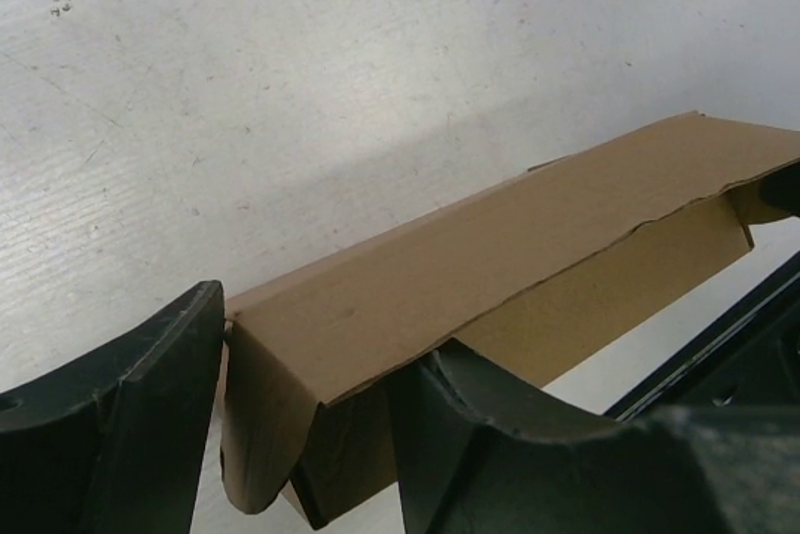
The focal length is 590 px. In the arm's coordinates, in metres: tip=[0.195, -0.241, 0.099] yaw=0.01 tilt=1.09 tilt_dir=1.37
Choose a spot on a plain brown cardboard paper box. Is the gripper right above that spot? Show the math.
Plain brown cardboard paper box: pixel (547, 264)
Spot straight below the gripper: (301, 299)
Offset right in the picture ~ 0.045 m
Offset up in the picture ~ 0.008 m
Picture right, in the arm's axes = (cos(yaw), sin(yaw)) = (cos(0.01), sin(0.01)) = (1.000, 0.010)
Picture up, in the arm's axes = (-sin(yaw), cos(yaw)) = (-0.010, 1.000)
Move = offset right * picture right + offset up * picture up = 0.045 * (1.000, 0.010) + 0.008 * (-0.010, 1.000) = (0.045, 0.008) m
Goal = tip + move = (0.195, -0.241) + (0.045, 0.008) = (0.240, -0.233) m
Length of the move = sqrt(0.045**2 + 0.008**2) = 0.046 m
Lined up (within 0.02 m)? 0.046 >= 0.02, so no
